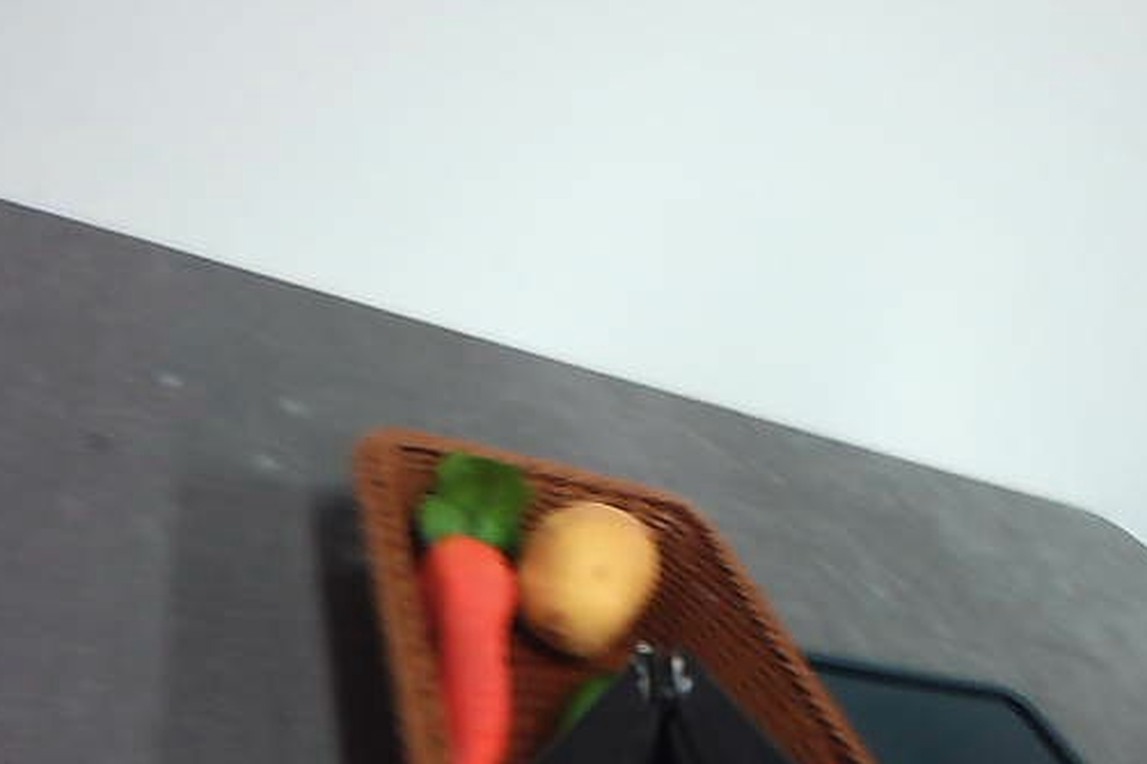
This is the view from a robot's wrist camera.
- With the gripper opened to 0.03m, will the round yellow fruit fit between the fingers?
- Nope
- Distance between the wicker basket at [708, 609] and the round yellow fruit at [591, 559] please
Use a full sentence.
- The estimated distance from the round yellow fruit at [591, 559] to the wicker basket at [708, 609] is 0.083m.
